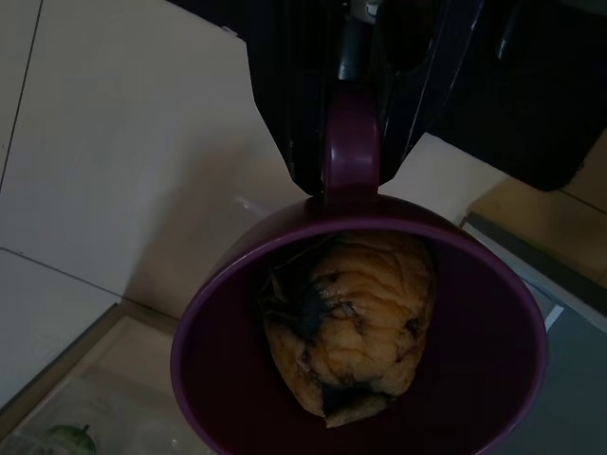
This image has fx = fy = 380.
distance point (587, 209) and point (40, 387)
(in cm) ~98.9 cm
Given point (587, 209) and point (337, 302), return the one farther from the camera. Point (587, 209)
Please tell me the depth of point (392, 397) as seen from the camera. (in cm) ~12.2 cm
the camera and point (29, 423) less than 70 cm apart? Yes
